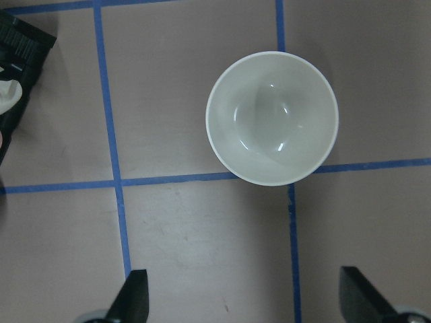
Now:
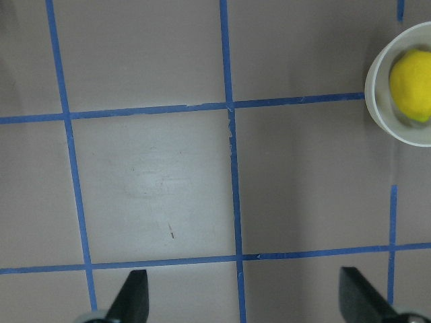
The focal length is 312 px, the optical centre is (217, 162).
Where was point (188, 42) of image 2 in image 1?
[247, 108]
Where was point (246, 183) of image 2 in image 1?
[306, 253]
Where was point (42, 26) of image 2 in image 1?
[95, 93]
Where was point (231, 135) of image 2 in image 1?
[290, 203]
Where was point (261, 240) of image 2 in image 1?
[323, 314]
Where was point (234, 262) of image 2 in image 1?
out of view
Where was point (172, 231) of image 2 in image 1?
[226, 305]
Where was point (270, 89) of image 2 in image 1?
[333, 155]
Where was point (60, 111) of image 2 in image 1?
[111, 177]
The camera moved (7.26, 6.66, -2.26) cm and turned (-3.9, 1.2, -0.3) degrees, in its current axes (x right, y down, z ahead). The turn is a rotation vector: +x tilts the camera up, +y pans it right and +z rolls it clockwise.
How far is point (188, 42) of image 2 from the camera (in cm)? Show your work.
Match in image 1: (247, 108)
Lens distortion: small
Without the rotation = (247, 108) rotated by (3.9, -1.2, 0.3) degrees = (241, 86)
Parallax in x = 241 − 188 = 53 px
Pixels from centre = 241 − 217 = 24 px
Depth = (focal length × move right − pixels from centre × move ahead) ÷ parallax = (312 × 7.26 − 24 × (-2.26)) ÷ 53 = (2265.12 − (-54.24)) ÷ 53 = 2319.36 ÷ 53 = 43.8 cm
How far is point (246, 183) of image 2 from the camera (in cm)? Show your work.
Match in image 1: (306, 253)
Lens distortion: small
Without the rotation = (306, 253) rotated by (3.9, -1.2, 0.3) degrees = (297, 230)
Parallax in x = 297 − 246 = 51 px
Pixels from centre = 297 − 217 = 80 px
Depth = (focal length × move right − pixels from centre × move ahead) ÷ parallax = (312 × 7.26 − 80 × (-2.26)) ÷ 51 = (2265.12 − (-180.8)) ÷ 51 = 2445.92 ÷ 51 = 48.0 cm
